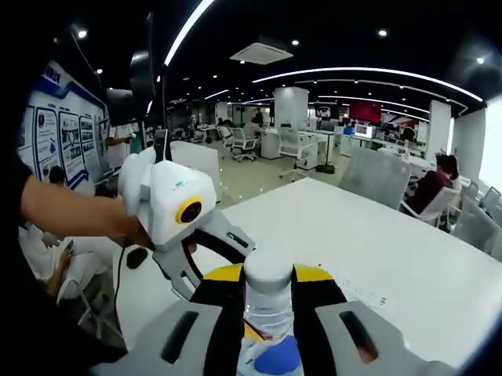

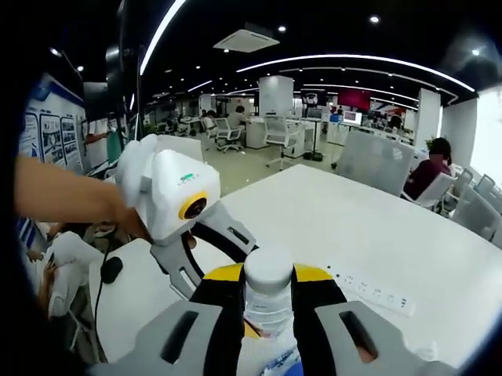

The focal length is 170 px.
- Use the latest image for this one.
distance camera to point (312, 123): 138.3 inches
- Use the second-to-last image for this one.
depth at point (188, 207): 4.7 inches
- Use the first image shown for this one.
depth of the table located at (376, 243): 20.2 inches
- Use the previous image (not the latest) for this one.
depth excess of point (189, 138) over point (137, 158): 203.1 inches
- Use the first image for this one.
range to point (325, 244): 21.3 inches
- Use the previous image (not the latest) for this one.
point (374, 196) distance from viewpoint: 34.5 inches
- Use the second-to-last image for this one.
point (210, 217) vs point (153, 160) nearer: Point (153, 160)
